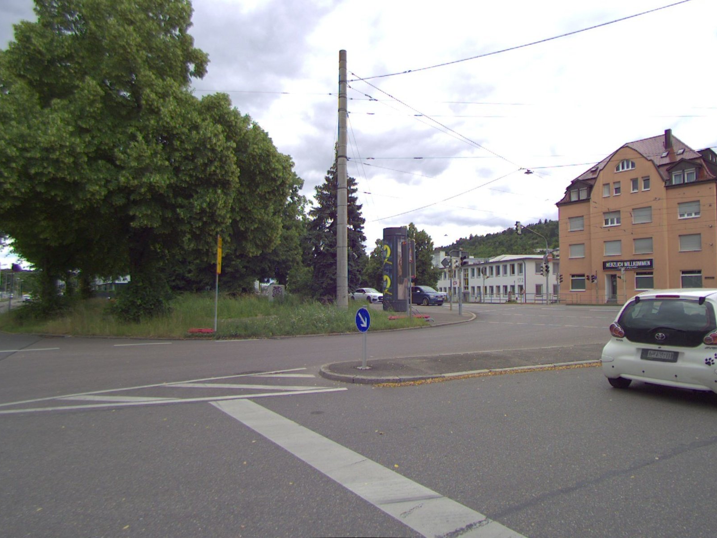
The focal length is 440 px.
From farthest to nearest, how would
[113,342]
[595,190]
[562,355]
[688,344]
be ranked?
[595,190]
[113,342]
[562,355]
[688,344]

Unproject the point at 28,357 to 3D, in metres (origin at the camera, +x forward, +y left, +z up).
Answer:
(9.22, 6.84, -1.76)

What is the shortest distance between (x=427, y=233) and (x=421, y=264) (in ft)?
18.6

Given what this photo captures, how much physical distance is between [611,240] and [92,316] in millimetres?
50639

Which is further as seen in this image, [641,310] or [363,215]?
[363,215]

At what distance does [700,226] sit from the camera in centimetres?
4293

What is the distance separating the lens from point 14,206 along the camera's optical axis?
16176 millimetres

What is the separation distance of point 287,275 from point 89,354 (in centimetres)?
2318

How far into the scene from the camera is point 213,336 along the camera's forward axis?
1496 centimetres

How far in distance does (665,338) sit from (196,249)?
16079mm

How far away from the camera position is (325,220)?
33337 mm

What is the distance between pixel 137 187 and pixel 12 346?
19.2 feet

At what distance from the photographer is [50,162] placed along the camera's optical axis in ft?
45.7

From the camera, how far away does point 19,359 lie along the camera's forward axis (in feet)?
29.3

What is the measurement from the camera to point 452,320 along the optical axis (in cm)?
1888

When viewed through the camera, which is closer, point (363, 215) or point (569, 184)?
point (363, 215)

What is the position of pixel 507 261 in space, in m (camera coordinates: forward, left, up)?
(71.66, -24.24, 1.15)

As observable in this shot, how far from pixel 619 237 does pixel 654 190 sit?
5.63m

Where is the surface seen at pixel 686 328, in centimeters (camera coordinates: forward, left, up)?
(532, -399, -70)

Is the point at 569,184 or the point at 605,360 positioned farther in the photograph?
the point at 569,184

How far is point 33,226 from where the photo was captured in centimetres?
2011

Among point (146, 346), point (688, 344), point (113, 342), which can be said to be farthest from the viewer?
point (113, 342)

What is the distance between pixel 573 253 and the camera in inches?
2071
